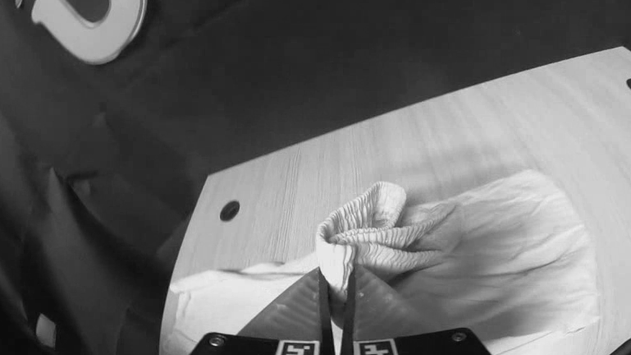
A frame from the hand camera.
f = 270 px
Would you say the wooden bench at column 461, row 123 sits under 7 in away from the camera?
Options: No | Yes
No
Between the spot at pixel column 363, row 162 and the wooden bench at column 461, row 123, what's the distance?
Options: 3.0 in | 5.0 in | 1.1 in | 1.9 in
5.0 in
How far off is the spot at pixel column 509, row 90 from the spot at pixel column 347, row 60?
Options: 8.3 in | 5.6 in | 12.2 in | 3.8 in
8.3 in
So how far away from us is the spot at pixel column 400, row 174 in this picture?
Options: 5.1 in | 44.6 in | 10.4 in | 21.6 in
10.4 in
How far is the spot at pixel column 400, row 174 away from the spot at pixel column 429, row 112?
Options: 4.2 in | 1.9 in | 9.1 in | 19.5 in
4.2 in
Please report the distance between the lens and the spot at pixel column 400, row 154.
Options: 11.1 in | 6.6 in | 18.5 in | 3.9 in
11.1 in
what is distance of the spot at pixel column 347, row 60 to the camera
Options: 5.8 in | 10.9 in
10.9 in
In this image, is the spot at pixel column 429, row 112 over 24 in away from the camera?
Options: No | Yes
No
